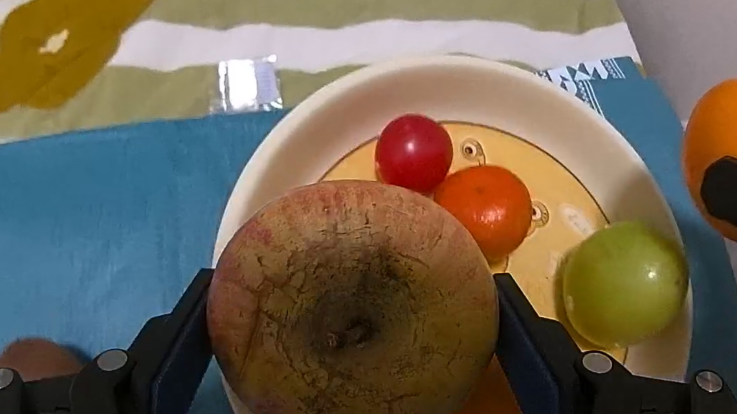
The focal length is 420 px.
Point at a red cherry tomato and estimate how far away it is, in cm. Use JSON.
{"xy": [413, 152], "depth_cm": 16.1}
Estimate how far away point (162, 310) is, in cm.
14.8
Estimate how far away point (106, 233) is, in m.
0.160
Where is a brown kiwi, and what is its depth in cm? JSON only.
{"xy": [34, 358], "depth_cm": 10.4}
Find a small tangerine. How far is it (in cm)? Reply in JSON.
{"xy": [487, 205], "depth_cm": 14.8}
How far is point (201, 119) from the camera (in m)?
0.198
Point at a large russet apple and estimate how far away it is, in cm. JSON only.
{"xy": [353, 320], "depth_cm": 8.0}
